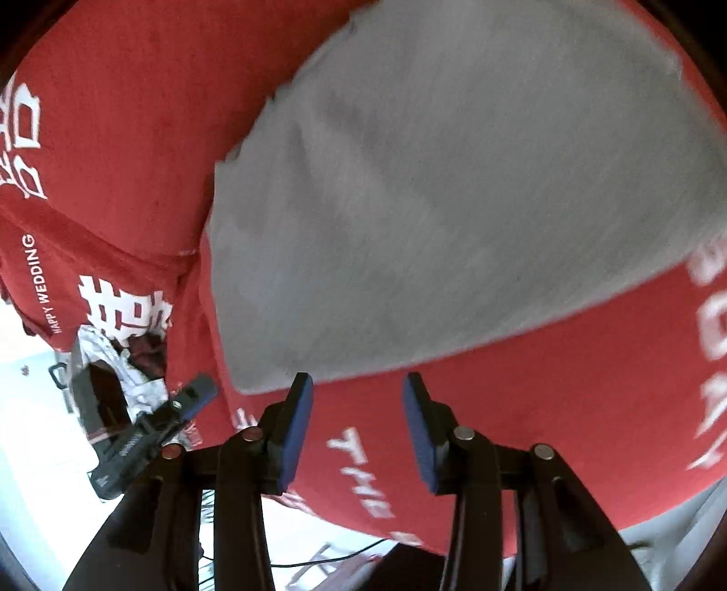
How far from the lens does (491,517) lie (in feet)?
0.141

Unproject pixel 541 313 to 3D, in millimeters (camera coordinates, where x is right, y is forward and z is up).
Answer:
(77, 98, -2)

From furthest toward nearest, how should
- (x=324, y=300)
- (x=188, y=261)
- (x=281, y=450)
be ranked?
(x=188, y=261)
(x=324, y=300)
(x=281, y=450)

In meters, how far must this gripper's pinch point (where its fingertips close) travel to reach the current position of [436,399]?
0.042

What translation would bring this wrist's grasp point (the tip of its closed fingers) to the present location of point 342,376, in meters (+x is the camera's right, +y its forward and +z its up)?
(-0.010, 0.044, -0.006)

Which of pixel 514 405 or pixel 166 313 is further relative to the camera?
pixel 166 313

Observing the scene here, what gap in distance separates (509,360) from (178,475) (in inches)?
5.19

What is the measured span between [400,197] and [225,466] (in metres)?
0.136

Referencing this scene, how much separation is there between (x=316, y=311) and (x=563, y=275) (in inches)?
5.67

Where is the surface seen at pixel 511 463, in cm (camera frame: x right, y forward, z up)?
(4.7, 6.6, -4.6)

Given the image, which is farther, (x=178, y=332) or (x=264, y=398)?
(x=178, y=332)

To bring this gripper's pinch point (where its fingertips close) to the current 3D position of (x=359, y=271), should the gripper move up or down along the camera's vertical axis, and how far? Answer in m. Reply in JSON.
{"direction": "up", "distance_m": 0.058}

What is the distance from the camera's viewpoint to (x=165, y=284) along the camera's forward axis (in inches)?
19.68

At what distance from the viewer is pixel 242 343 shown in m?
0.256

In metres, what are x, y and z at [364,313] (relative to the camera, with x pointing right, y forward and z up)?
(0.004, 0.156, -0.002)

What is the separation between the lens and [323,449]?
0.690 feet

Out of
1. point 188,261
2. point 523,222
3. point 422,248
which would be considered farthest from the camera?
point 188,261

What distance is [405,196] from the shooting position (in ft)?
0.431

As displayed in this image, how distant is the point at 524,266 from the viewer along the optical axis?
10.0 centimetres

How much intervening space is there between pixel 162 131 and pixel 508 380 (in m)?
0.361

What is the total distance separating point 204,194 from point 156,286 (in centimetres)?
28.6

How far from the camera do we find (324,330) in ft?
0.585

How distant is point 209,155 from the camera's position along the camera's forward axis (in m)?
0.273

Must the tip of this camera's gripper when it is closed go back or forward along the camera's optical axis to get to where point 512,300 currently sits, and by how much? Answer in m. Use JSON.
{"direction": "back", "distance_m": 0.024}

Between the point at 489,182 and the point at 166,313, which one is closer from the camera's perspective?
the point at 489,182

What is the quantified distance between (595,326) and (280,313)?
200 millimetres

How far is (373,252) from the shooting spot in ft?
0.482
